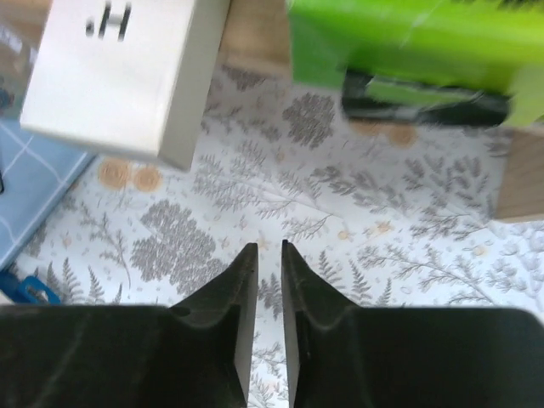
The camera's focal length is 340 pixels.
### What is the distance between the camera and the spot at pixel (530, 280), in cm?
32.6 centimetres

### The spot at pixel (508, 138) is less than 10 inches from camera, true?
No

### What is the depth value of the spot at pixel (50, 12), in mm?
124 millimetres

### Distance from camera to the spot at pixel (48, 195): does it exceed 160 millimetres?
Yes

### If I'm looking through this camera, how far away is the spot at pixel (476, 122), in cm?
10.8 centimetres

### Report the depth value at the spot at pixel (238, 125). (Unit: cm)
37.3 centimetres

